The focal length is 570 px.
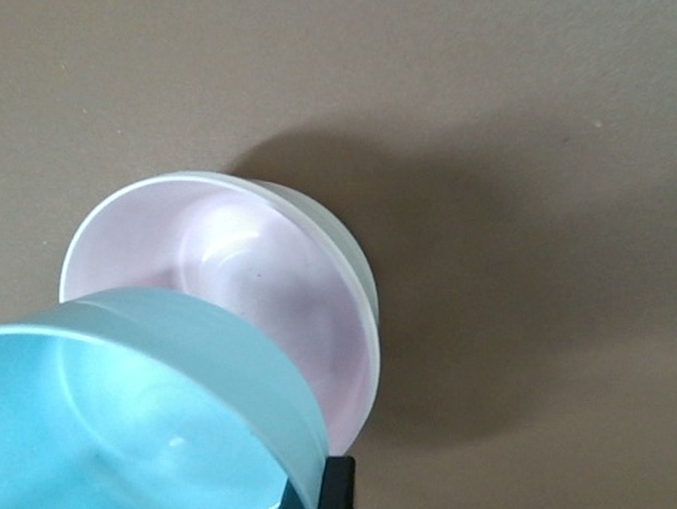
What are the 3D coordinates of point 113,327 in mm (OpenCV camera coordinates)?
(-50, 16, 128)

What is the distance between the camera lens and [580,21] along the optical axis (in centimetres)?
18.2

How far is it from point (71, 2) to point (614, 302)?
24.1cm

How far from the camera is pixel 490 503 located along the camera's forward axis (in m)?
0.241

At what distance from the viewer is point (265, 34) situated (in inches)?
8.50

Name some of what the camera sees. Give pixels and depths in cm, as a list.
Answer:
- white bowl (346,252): 21.0 cm
- pink bowl (262,293): 23.1 cm

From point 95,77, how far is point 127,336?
0.517 feet

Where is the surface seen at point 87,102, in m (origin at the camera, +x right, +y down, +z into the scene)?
(-0.105, -0.064, 0.247)

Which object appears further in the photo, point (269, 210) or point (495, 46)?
point (269, 210)

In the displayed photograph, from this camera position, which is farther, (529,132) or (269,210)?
(269,210)

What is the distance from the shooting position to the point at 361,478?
0.847 feet

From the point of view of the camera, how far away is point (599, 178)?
0.632 ft

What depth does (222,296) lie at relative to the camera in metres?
0.235

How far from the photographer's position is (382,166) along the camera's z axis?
0.215m

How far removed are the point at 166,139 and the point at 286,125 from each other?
54 millimetres

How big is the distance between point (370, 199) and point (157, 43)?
104mm

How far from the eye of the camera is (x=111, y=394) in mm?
185

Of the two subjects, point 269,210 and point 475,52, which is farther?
point 269,210
